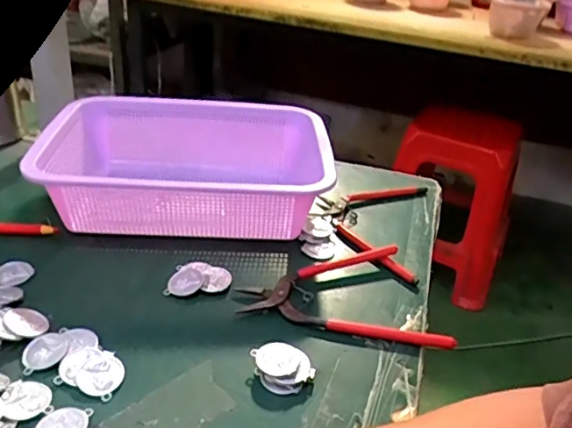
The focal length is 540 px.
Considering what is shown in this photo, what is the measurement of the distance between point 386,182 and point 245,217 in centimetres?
23.8

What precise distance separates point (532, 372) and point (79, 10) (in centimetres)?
165.5

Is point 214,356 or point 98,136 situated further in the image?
point 98,136

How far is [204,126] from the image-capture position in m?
0.594

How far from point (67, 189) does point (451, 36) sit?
115.4cm

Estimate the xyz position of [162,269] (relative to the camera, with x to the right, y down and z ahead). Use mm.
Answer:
(-104, 47, 456)

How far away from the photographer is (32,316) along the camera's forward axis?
39.1 centimetres

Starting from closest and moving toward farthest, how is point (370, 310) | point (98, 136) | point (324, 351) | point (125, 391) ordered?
point (125, 391), point (324, 351), point (370, 310), point (98, 136)

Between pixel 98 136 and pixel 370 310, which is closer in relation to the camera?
pixel 370 310

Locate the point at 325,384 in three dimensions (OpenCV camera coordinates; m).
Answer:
(0.026, 0.116, 0.366)

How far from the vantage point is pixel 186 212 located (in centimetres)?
47.0

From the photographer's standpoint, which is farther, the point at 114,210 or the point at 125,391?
the point at 114,210

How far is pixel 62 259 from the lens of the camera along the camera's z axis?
0.460 meters

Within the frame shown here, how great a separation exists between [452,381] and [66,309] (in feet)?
4.031

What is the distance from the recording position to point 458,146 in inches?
57.11

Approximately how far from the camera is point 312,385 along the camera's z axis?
36.3cm

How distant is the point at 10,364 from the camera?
1.182 feet

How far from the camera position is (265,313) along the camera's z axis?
41.8 centimetres

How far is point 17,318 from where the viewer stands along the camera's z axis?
1.254ft

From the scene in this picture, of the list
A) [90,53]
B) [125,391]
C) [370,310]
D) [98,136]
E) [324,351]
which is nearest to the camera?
[125,391]

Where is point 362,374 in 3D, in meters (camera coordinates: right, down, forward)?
(0.054, 0.113, 0.381)

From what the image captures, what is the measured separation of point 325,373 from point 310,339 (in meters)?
0.034

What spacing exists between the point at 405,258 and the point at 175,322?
0.723ft
